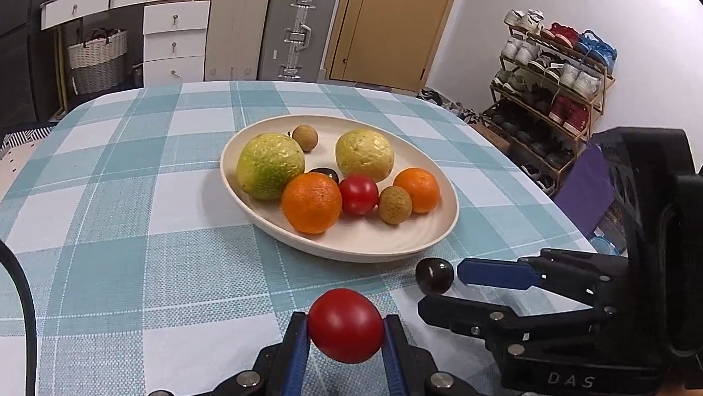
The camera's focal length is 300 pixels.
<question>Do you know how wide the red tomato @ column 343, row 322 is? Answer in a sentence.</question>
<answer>Side to side, the width of the red tomato @ column 343, row 322 is about 1.2in.</answer>
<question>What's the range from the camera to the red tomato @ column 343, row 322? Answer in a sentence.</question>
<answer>The distance from the camera to the red tomato @ column 343, row 322 is 4.3in.</answer>
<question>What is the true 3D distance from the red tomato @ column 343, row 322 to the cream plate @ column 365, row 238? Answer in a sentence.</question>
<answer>The cream plate @ column 365, row 238 lies at a distance from the red tomato @ column 343, row 322 of about 4.4in.</answer>
